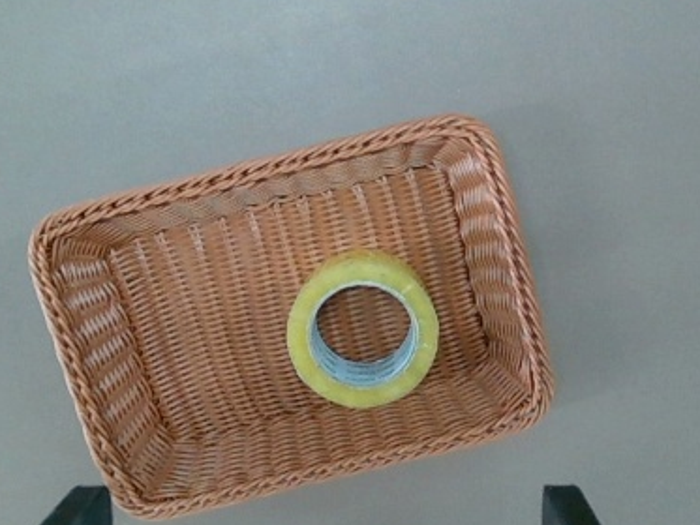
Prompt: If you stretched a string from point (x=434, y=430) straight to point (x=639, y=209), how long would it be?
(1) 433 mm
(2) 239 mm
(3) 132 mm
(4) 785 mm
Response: (2)

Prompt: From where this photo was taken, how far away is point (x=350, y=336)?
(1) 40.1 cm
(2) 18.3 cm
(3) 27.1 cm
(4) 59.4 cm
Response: (4)

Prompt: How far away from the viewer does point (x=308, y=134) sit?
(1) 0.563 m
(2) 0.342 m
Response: (1)

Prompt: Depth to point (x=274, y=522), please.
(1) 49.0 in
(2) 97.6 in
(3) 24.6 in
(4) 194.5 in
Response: (3)

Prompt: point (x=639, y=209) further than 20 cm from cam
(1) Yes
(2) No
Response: (1)

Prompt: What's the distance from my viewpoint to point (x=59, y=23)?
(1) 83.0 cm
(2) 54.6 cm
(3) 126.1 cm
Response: (2)

